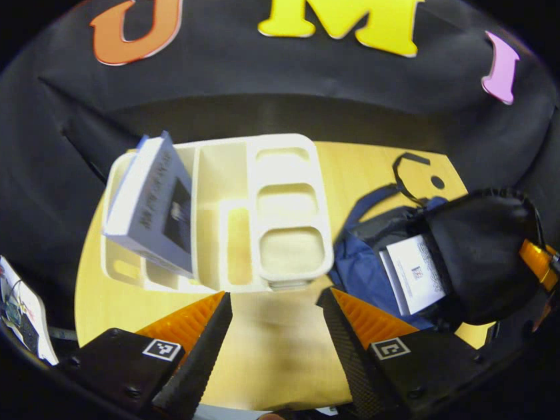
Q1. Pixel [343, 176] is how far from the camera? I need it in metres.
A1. Pixel [343, 176] sits about 0.488 m away.

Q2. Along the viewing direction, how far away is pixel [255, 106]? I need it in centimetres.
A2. 43.0 cm.

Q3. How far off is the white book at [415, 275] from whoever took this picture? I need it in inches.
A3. 12.1 in.

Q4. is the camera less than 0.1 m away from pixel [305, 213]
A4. no

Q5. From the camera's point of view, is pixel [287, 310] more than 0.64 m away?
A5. no

